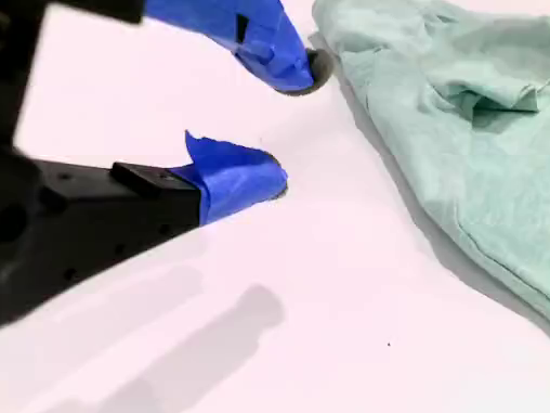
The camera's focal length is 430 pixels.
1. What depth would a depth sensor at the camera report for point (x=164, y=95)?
Its depth is about 32.2 cm.
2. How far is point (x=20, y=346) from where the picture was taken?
Maybe 21.2 cm.
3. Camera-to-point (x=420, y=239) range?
Close to 22.8 cm.
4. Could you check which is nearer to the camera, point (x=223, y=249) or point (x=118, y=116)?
Point (x=223, y=249) is closer.
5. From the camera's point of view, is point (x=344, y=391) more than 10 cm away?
yes
